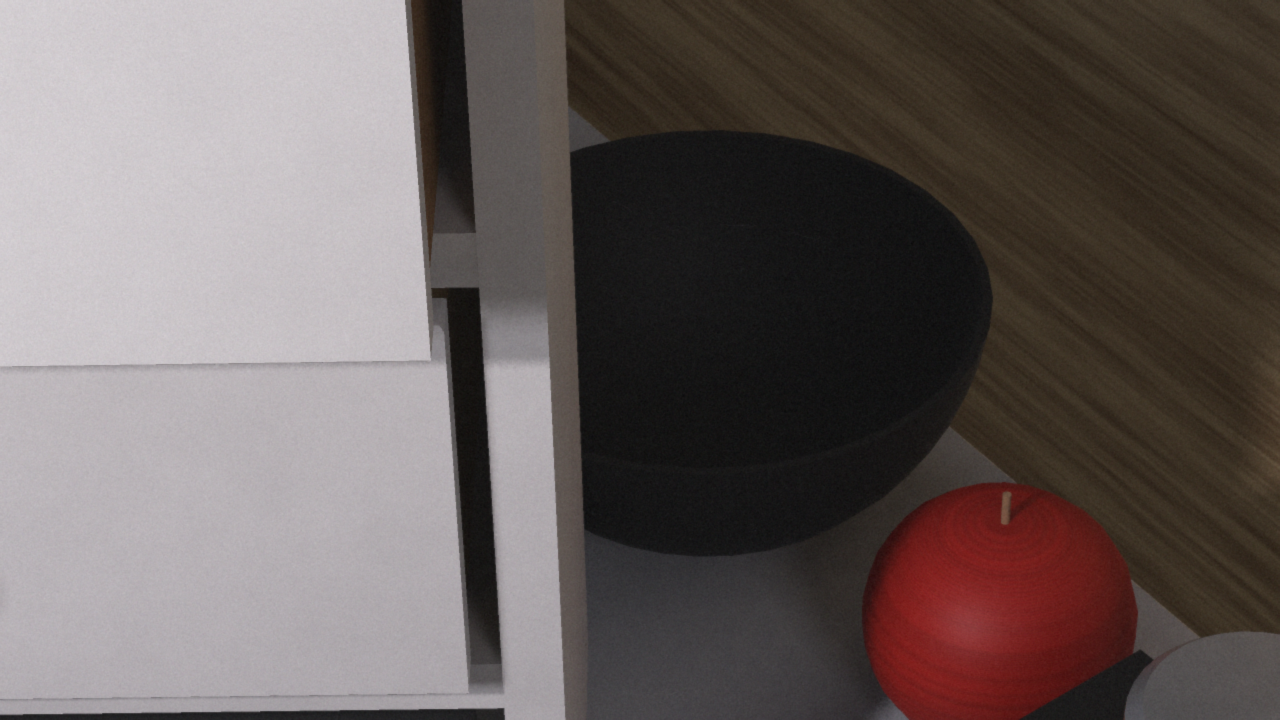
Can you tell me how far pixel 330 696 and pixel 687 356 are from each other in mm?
328

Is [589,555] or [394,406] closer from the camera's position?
[394,406]

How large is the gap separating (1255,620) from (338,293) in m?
0.66

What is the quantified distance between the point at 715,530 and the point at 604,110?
595 mm

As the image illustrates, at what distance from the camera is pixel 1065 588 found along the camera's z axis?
936 mm

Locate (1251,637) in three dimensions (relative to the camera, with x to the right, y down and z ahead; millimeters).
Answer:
(153, 69, 837)

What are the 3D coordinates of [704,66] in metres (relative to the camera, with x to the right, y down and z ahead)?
(0.028, -0.128, 1.464)

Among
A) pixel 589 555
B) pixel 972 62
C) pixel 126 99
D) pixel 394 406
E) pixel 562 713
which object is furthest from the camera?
pixel 972 62

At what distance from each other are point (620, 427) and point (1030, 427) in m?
0.30

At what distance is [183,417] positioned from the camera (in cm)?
74.2

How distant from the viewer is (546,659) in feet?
2.63

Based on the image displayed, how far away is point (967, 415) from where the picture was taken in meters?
1.38

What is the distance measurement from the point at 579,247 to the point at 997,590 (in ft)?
0.77

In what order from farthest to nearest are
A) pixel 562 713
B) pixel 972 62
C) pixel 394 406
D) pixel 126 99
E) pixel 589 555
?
pixel 972 62
pixel 589 555
pixel 562 713
pixel 394 406
pixel 126 99

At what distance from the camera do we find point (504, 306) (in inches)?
29.02

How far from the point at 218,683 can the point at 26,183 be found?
174 millimetres

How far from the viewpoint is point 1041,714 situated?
0.90 m

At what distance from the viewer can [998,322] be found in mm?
1336

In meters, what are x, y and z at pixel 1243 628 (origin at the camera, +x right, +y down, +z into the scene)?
(0.228, 0.102, 1.267)

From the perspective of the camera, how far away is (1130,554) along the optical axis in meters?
1.31

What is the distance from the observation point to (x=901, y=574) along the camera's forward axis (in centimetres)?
94.9

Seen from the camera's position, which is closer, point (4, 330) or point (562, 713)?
point (4, 330)

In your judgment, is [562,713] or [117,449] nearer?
[117,449]
